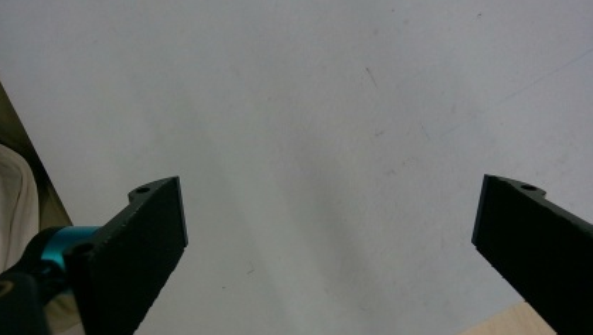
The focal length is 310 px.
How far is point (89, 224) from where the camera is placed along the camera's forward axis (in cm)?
21.8

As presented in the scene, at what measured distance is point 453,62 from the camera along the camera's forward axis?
21.0cm

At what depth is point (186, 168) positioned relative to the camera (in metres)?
0.216

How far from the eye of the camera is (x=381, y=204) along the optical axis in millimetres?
209

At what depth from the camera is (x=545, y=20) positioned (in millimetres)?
208

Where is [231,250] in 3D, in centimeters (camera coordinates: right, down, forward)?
(-4.5, 5.8, 21.3)

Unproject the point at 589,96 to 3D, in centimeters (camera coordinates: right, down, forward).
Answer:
(19.5, -4.7, 20.5)

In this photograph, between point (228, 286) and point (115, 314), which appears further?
point (228, 286)

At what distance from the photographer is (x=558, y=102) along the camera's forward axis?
20.6 cm

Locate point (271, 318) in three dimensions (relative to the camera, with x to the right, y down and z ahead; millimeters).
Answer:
(-17, 104, 210)

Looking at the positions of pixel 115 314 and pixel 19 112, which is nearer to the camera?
pixel 115 314

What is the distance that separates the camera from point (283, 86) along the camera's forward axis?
21.5 cm

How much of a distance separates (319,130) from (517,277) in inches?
5.84

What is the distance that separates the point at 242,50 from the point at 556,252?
204 millimetres

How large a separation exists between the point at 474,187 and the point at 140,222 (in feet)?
0.675

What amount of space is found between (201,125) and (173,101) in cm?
2.7

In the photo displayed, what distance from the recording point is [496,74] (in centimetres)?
20.8

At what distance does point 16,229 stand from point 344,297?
0.785 ft

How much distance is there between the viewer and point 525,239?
0.078 m

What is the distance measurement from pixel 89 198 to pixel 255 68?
15.1 cm
